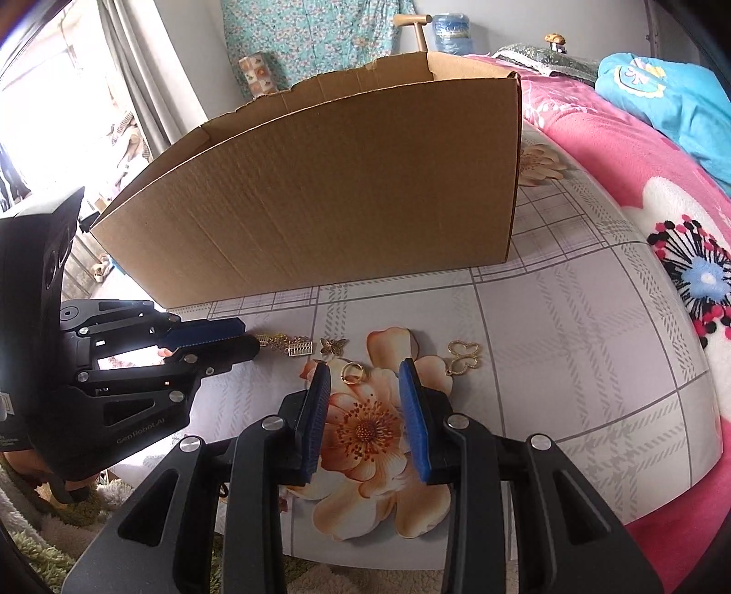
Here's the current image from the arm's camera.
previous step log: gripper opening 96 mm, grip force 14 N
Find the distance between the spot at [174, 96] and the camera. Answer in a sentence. The spot at [174, 96] sits about 109.4 cm away.
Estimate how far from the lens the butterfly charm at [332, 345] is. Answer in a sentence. It's roughly 15.9 cm from the lens.
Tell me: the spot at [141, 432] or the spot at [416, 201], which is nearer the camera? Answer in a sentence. It looks like the spot at [141, 432] is nearer.
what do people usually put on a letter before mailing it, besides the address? a postage stamp
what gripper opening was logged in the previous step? 96 mm
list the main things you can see cardboard box, small gold jewelry pieces, flower-print table cover, two black grippers, pink bedding, blue pillow, curtain, water jug
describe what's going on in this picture A gripper's two fingers point at small gold trinkets on a floral-print table while another black gripper reaches in from the left, with an open cardboard box behind them.
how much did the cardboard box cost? can't tell from a photo
